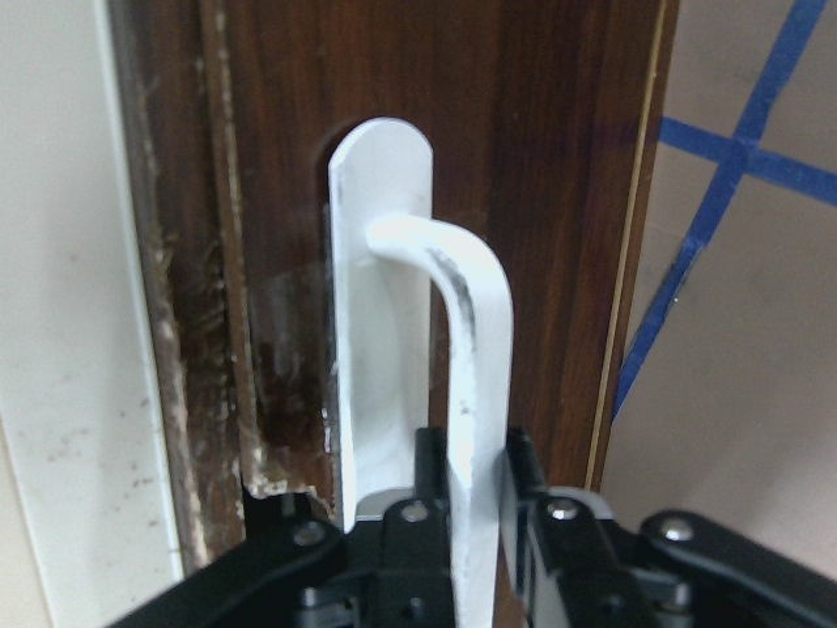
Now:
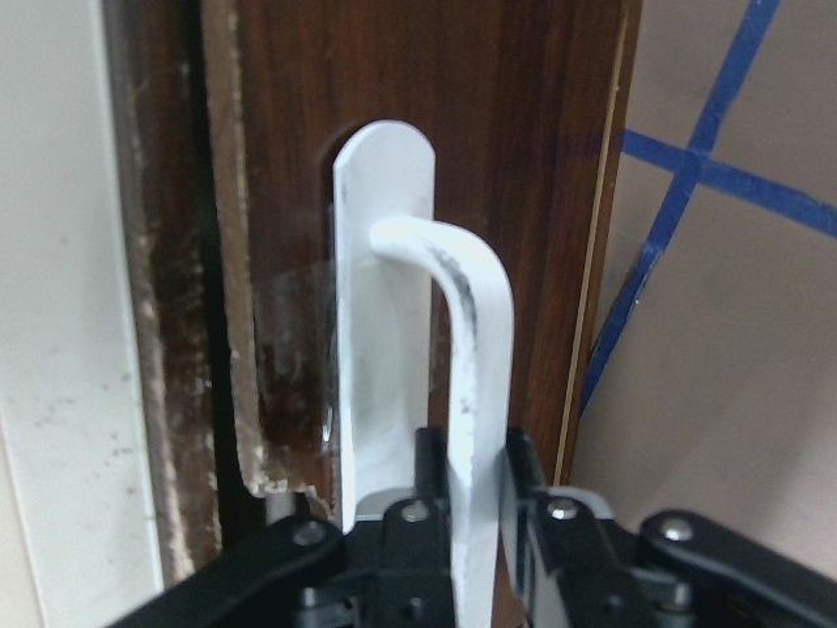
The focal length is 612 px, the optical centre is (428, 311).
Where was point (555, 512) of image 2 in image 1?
on the gripper
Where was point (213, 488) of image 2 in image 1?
[241, 517]
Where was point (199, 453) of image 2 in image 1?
[225, 482]
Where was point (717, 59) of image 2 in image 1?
[766, 40]
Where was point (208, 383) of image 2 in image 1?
[232, 407]
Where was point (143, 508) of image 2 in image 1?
[166, 540]
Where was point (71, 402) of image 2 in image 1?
[86, 433]
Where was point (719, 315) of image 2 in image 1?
[767, 315]
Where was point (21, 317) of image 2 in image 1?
[29, 344]
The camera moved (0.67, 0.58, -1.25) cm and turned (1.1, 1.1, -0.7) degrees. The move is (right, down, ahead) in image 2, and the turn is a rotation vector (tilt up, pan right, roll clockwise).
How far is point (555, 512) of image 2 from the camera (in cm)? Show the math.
Same point in image 1: it moves with the camera, so can't triangulate
Depth ≈ 11.1 cm
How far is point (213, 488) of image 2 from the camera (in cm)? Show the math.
Same point in image 1: (241, 517)
Lens distortion: small
With the camera's turn undone = (241, 517) rotated by (-1.1, -1.1, 0.7) degrees = (224, 529)
Shift in y = 529 - 488 = 41 px
Pixels from centre = 529 - 311 = 218 px
Depth = (focal length × move down - pixels from centre × move ahead) / shift = (612 × 0.58 - 218 × (-1.25)) / 41 = (354.96 - (-272.5)) / 41 = 627.46 / 41 = 15.3 cm
